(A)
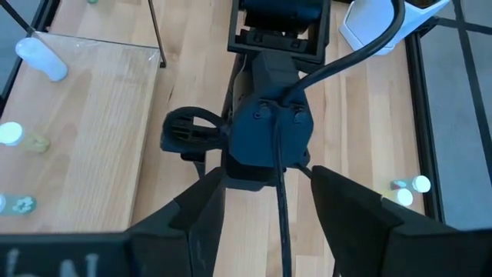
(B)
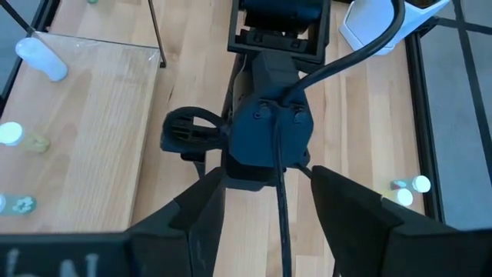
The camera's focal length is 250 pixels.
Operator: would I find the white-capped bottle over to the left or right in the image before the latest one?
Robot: left
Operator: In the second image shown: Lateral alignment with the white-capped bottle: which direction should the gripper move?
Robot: left
